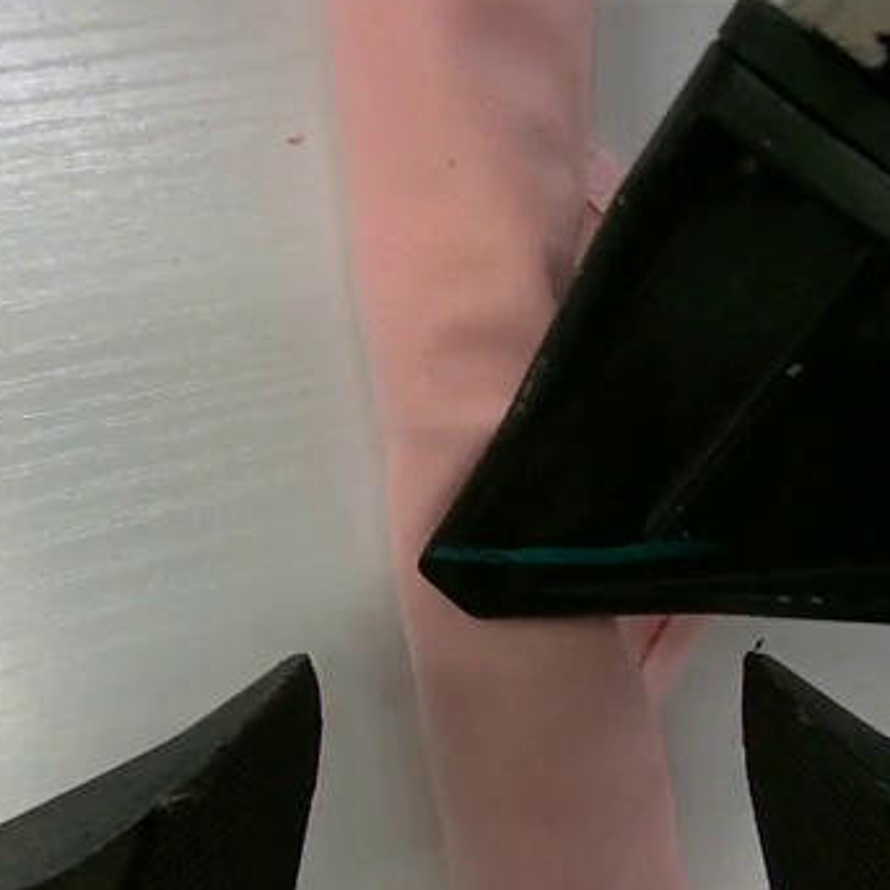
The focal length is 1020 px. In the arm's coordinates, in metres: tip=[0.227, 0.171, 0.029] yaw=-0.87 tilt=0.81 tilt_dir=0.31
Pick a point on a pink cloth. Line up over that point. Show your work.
Pink cloth: pixel (457, 1)
Going straight down, the gripper lands at: (511, 662)
Gap right in the image: about -0.007 m
Gap up in the image: about 0.094 m
Image right, in the arm's axes = (cos(yaw), sin(yaw)) = (cos(-0.87), sin(-0.87)) = (0.645, -0.764)
Image up, in the arm's axes = (-sin(yaw), cos(yaw)) = (0.764, 0.645)
Move = gap right * image right + gap up * image up = -0.007 * (0.645, -0.764) + 0.094 * (0.764, 0.645) = (0.067, 0.066) m
Goal = tip + move = (0.227, 0.171) + (0.067, 0.066) = (0.294, 0.237) m
Length of the move = sqrt(0.067^2 + 0.066^2) = 0.094 m
Already lined up (within 0.02 m)? 0.094 >= 0.02, so no
